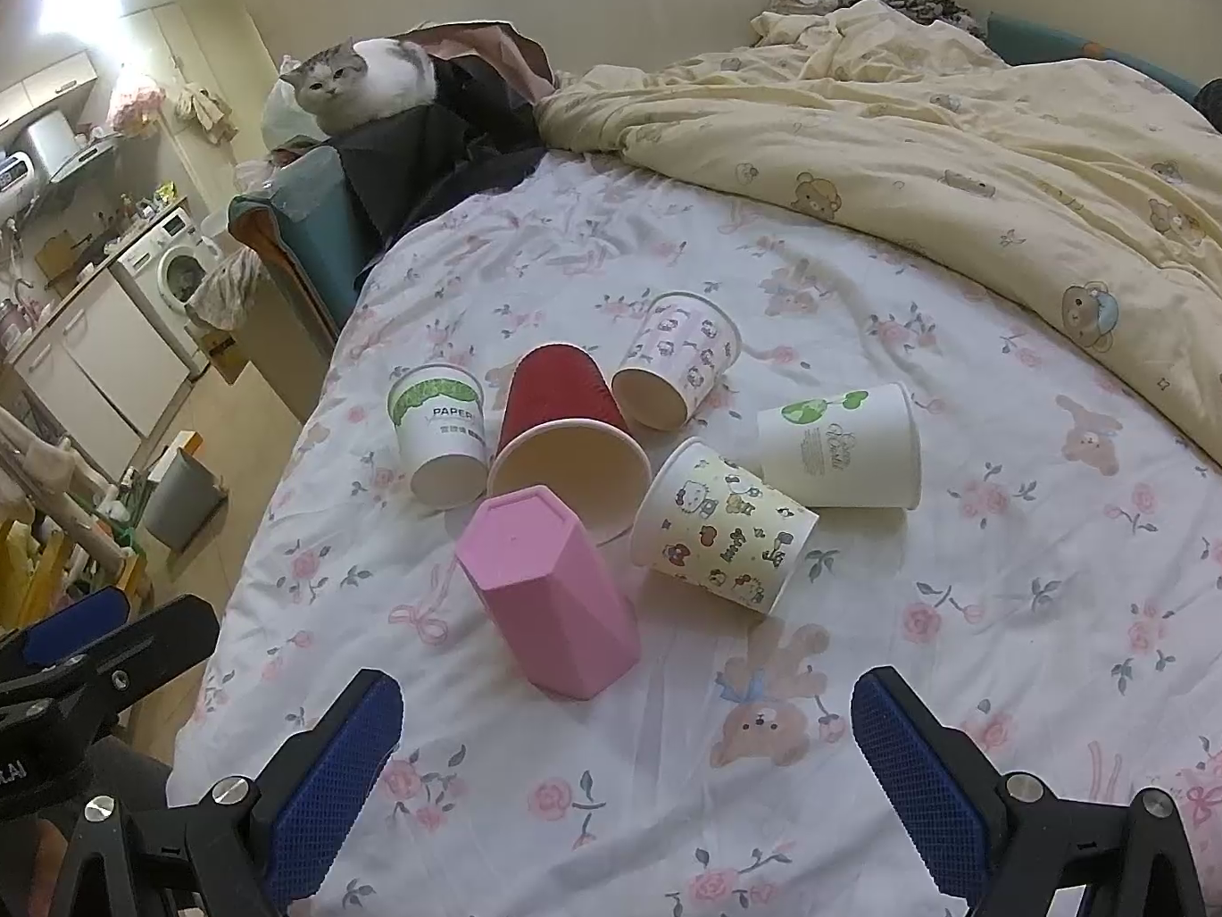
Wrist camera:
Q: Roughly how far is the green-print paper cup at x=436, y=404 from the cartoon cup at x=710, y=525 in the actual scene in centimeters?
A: 20 cm.
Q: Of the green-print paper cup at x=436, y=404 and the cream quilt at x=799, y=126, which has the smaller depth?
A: The green-print paper cup.
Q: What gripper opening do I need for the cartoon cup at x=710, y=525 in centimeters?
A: 7 cm.
